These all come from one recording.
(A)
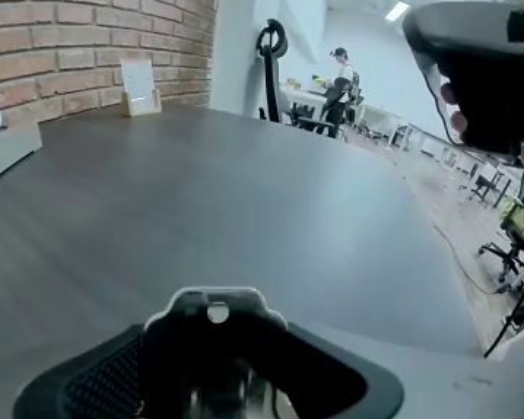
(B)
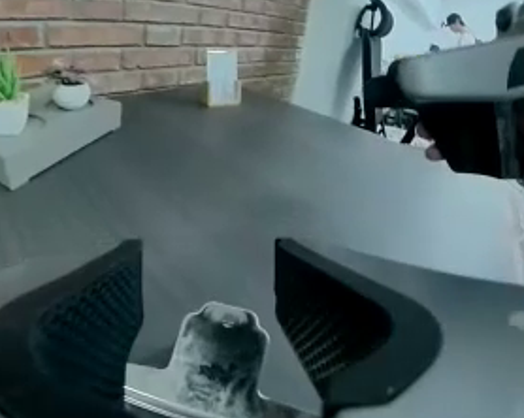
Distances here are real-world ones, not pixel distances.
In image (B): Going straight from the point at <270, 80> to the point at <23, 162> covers 38.5 inches.
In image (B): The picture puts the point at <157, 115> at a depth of 20.6 inches.
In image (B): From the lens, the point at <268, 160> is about 18.4 inches away.
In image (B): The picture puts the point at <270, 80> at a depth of 41.8 inches.
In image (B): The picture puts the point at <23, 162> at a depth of 10.5 inches.
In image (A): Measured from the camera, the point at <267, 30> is 37.2 inches away.
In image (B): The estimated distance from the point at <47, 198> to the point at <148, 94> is 17.2 inches.
